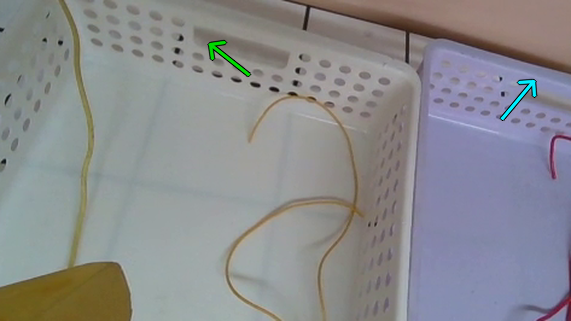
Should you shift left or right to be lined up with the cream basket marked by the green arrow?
left

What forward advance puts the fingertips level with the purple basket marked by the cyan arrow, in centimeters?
27.8 cm

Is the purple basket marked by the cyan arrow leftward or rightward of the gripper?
right

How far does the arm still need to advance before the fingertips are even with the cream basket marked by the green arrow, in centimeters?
25.4 cm

